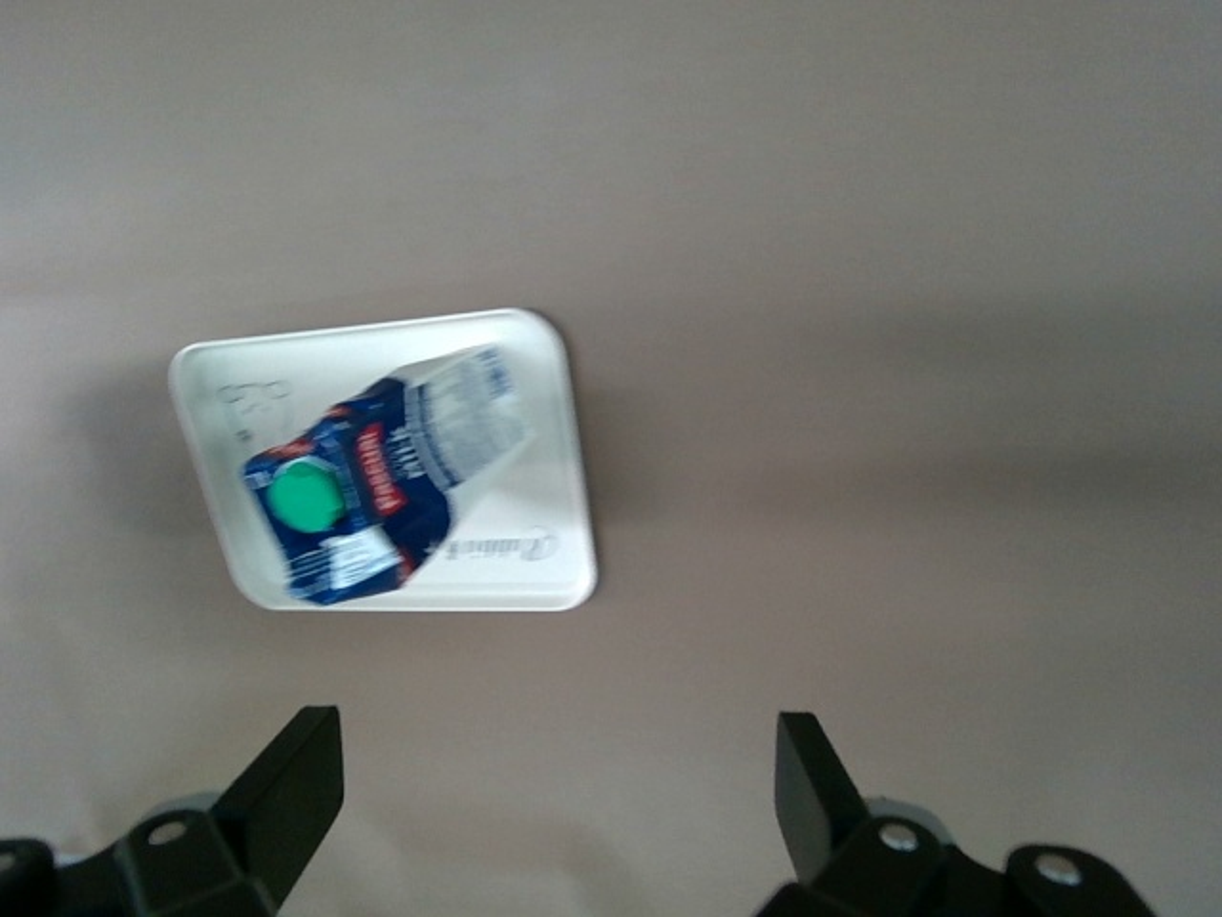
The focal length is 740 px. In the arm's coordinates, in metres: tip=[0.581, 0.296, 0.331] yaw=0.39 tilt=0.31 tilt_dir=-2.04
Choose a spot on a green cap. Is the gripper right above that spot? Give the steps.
Green cap: at (302, 495)
Spot straight below the gripper: (717, 392)
Gap right in the image: about -0.177 m
Gap up in the image: about -0.016 m
Image right, in the arm's axes = (cos(yaw), sin(yaw)) = (cos(0.39), sin(0.39)) = (0.925, 0.380)
Image up, in the arm's axes = (-sin(yaw), cos(yaw)) = (-0.380, 0.925)
Move = gap right * image right + gap up * image up = -0.177 * (0.925, 0.380) + (-0.016) * (-0.380, 0.925) = (-0.158, -0.082) m
Goal = tip + move = (0.581, 0.296) + (-0.158, -0.082) = (0.423, 0.214) m
Length of the move = sqrt((-0.158)^2 + (-0.082)^2) = 0.178 m
Lined up (within 0.02 m)? 0.178 >= 0.02, so no
